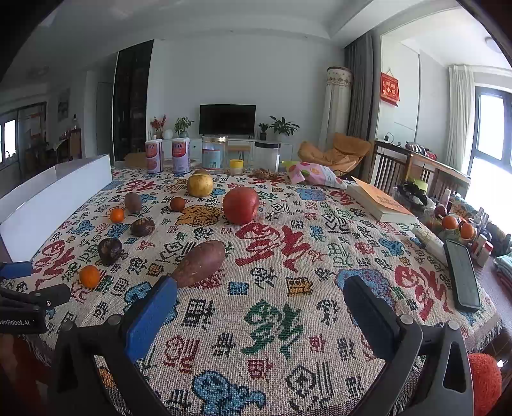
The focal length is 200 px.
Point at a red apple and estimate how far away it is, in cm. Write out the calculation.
Location: (240, 205)
Edges: (240, 186), (240, 224)
Apparent size = 224 - 186 = 38 px
Physical size ≈ 6.7 cm
Distance from the camera = focal length · physical size / apparent size = 200 · 6.7 / 38 = 35.3 cm
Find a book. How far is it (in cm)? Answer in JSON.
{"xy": [380, 201], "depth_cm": 44.6}
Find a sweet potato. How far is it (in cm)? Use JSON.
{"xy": [200, 262], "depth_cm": 21.3}
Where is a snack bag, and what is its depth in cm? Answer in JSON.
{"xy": [315, 174], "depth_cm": 58.8}
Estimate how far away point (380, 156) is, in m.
2.054
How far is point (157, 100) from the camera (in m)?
2.438
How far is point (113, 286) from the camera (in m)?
0.191
